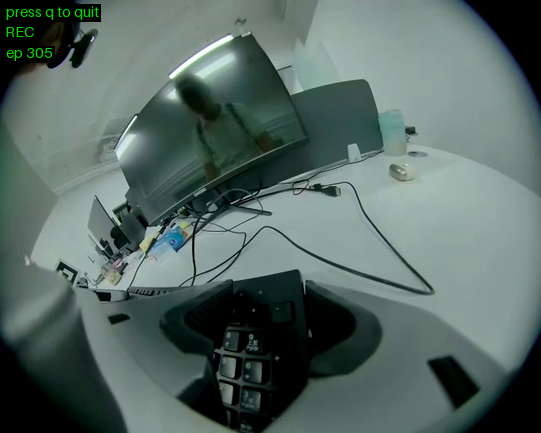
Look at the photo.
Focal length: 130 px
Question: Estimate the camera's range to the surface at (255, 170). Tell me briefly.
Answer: Somewhere near 39.5 centimeters.

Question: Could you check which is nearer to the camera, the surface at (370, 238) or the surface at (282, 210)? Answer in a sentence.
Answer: It's the surface at (370, 238).

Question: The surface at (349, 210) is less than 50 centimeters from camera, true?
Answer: yes

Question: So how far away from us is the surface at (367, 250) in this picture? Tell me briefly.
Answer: Depth: 12.0 centimeters.

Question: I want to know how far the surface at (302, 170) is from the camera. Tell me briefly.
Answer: Roughly 38.7 centimeters from the viewpoint.

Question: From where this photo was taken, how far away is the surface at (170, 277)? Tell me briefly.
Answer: Looks like 24.2 centimeters.

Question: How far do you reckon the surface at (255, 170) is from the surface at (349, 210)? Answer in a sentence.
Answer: I get 30.7 centimeters.

